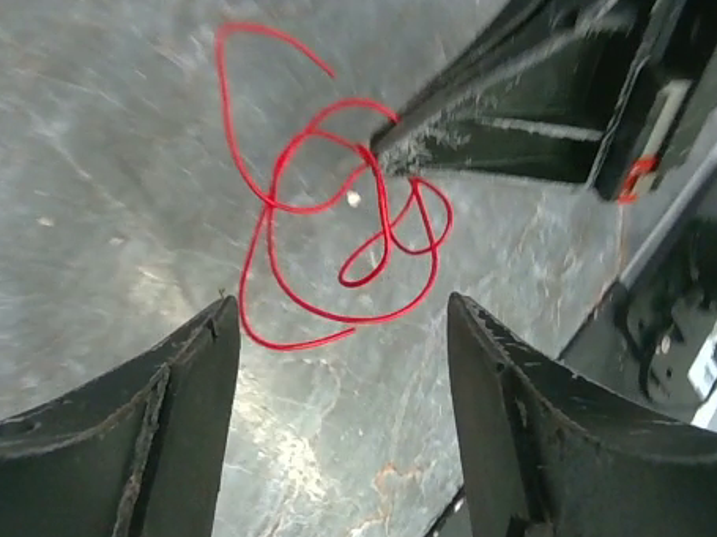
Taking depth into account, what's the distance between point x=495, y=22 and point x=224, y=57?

12.3 cm

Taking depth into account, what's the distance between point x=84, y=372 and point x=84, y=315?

2.1 cm

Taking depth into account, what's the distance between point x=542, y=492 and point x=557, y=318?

30.0 cm

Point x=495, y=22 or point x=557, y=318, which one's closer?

point x=495, y=22

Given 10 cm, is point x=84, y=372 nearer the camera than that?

no

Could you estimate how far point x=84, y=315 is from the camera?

23.1 cm

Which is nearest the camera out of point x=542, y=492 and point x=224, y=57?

point x=542, y=492

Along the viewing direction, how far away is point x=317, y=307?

28.4 cm

